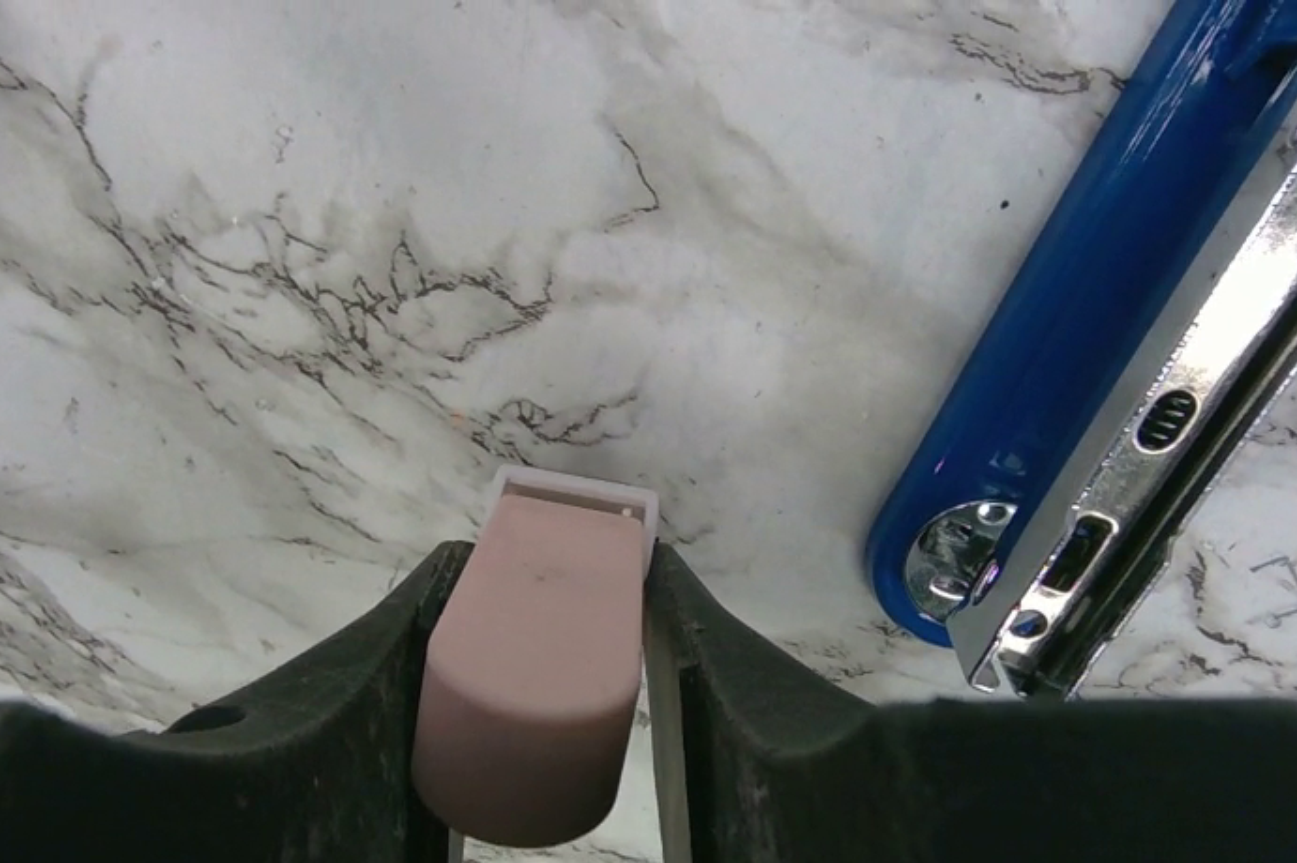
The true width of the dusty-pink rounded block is 0.025 m.
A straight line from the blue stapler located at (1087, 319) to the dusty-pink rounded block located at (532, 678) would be 0.098 m long.
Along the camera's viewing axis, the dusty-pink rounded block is 0.093 m out.
